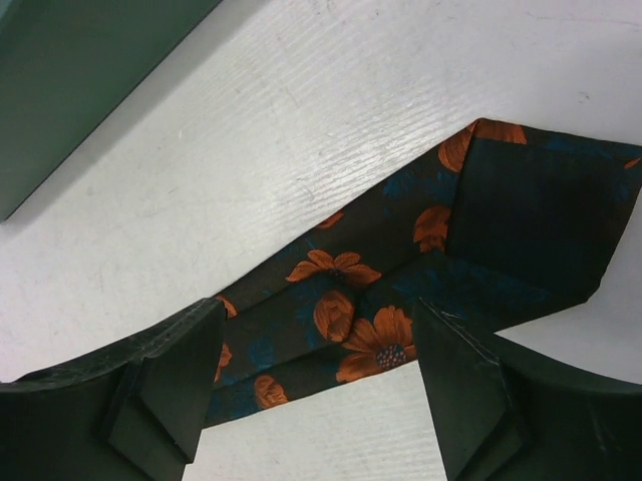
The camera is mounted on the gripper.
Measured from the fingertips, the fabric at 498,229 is 73 mm away.
